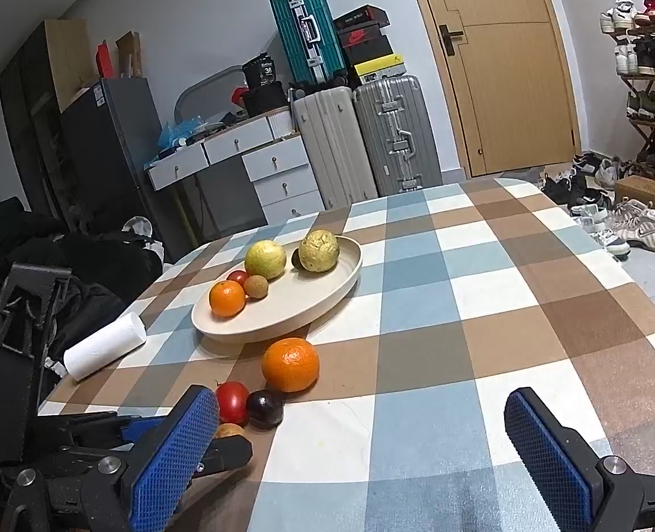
- Camera distance of point (139, 55)?
- approx. 1.97 meters
- Is point (350, 489) farther from the camera than point (383, 191), or is it the other way around?
- point (383, 191)
- How far back from the lens is point (563, 59)?
- approx. 1.67 meters
- What's farther from the viewpoint: point (208, 209) or point (102, 430)?
- point (208, 209)
